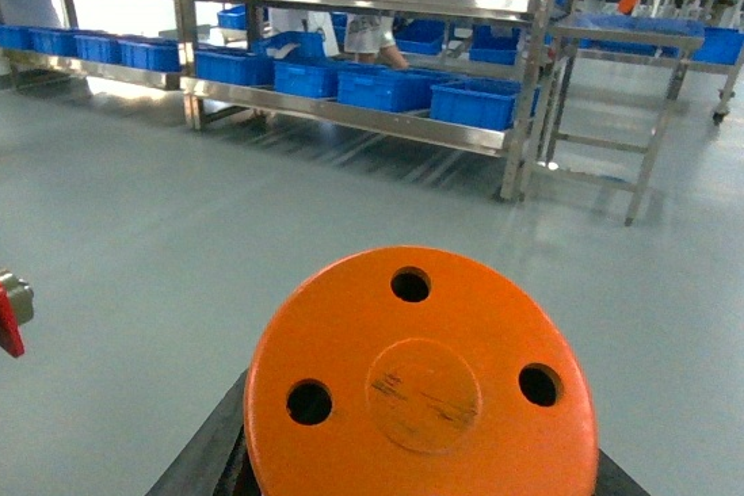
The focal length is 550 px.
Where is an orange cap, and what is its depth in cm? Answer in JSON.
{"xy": [420, 418], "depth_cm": 6.7}
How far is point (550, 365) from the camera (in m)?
0.069
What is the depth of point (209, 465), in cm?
6.8
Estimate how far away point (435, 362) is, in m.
0.069
